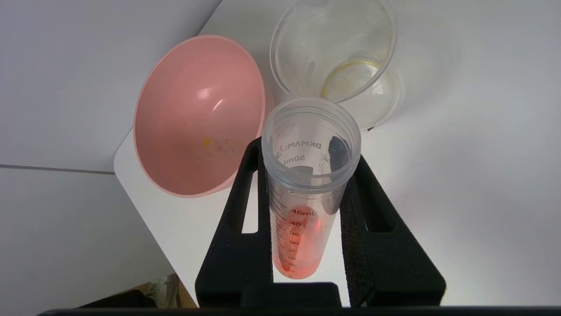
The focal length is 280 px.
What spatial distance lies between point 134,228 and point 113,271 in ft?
0.483

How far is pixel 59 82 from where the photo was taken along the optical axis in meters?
0.290

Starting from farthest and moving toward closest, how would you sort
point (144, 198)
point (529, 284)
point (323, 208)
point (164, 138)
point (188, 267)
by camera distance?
point (144, 198) > point (188, 267) > point (164, 138) > point (529, 284) > point (323, 208)

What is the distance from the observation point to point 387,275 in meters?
0.066

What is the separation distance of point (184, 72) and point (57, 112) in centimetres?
15.0

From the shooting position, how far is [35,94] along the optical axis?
28.1 centimetres

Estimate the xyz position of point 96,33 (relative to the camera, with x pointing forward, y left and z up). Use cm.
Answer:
(28.4, 18.4, 12.4)

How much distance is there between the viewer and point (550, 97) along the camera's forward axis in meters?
0.210

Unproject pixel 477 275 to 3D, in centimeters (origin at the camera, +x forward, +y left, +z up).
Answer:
(21.7, -15.5, -9.2)

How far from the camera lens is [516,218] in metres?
0.211

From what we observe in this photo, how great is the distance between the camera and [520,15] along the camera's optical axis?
0.734 ft

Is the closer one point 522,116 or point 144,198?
point 522,116

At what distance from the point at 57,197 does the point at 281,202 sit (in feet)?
1.347

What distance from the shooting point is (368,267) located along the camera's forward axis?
6.9cm

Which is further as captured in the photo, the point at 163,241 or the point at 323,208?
the point at 163,241

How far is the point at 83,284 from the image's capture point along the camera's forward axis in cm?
56.6

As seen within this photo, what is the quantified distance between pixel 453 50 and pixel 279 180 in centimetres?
23.2

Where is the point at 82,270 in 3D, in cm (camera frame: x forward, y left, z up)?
(53.6, 37.3, -21.8)

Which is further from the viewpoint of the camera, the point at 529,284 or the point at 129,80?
the point at 129,80

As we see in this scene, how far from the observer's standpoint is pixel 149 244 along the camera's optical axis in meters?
0.652

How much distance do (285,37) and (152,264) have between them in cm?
73.2

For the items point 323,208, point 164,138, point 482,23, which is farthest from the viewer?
point 164,138

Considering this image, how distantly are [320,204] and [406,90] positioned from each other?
0.651ft
